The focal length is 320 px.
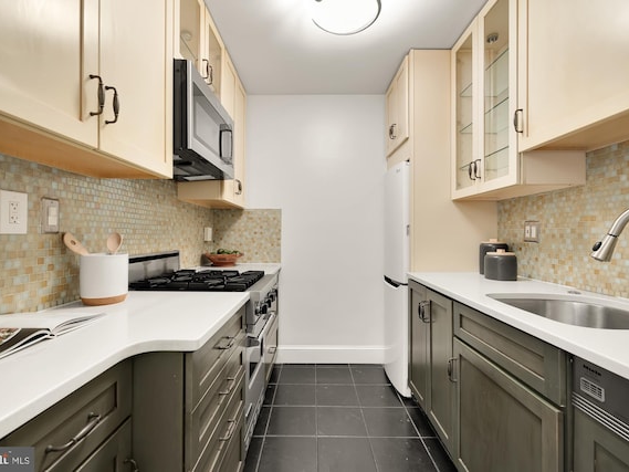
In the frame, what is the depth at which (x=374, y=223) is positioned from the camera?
9.38ft

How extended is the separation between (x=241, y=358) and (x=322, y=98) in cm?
234

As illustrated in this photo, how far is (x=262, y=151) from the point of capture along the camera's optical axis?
287cm

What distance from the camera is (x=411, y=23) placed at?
6.33ft

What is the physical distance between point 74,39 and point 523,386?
5.31 ft

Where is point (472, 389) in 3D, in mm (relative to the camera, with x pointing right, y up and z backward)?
(654, -635, -1326)

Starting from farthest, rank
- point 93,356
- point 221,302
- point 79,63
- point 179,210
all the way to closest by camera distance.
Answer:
1. point 179,210
2. point 221,302
3. point 79,63
4. point 93,356

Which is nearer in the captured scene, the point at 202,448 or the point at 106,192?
the point at 202,448

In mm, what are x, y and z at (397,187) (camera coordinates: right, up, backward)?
(604, 355, -2331)

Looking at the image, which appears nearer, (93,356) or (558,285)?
(93,356)

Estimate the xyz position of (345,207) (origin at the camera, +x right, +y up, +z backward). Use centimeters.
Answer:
(28, 26, -287)

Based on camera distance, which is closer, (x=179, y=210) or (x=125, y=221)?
(x=125, y=221)

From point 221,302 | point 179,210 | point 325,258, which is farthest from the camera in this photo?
point 325,258

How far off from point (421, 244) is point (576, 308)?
0.94 metres

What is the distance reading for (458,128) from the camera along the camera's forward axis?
2198mm

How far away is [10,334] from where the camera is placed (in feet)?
2.48

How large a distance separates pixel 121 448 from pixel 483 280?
1.86m

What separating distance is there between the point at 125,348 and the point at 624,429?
1.12 metres

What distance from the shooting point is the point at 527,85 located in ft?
4.69

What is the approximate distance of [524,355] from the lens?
101 cm

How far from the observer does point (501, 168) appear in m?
1.68

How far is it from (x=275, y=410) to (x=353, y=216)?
5.40 ft

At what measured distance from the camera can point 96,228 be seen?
4.43ft
